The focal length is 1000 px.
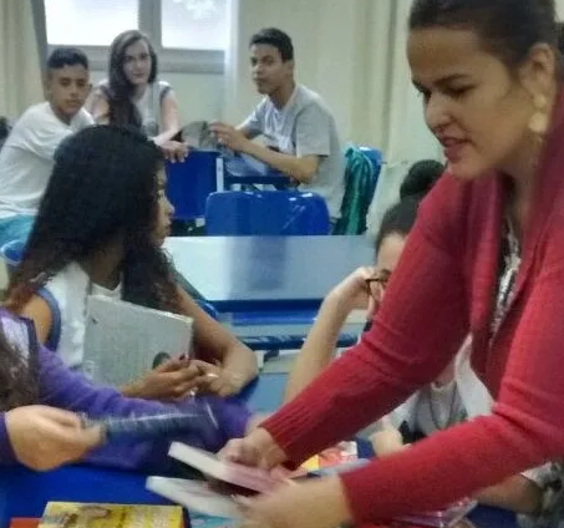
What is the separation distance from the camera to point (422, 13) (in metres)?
1.06

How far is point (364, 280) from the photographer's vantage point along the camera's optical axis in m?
1.97

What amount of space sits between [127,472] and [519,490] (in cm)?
53

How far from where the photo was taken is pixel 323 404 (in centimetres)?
132

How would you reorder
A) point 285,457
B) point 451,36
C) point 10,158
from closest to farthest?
point 451,36 → point 285,457 → point 10,158

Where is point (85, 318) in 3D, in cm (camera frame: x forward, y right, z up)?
(199, -39, -11)

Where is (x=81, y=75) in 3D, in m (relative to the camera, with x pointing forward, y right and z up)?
(4.42, -0.87, 0.82)

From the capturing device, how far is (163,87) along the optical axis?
5.17 metres

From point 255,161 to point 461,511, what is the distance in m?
3.55

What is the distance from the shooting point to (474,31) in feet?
3.36

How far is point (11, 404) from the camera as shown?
1.52 metres

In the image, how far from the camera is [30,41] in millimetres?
4955

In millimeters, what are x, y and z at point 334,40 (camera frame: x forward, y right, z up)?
(5331, 276, 1174)

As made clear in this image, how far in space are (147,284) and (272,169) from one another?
8.58 ft

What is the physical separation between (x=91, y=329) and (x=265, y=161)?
9.21 feet

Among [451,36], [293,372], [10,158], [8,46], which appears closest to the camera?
[451,36]

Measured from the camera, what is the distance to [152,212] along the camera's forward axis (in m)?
2.14

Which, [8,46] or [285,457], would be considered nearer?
[285,457]

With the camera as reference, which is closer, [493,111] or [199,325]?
[493,111]

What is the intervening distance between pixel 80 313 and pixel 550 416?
123 centimetres

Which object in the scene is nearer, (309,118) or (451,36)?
(451,36)

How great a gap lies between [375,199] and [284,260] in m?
2.74

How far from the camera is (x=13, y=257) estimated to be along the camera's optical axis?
10.5 ft
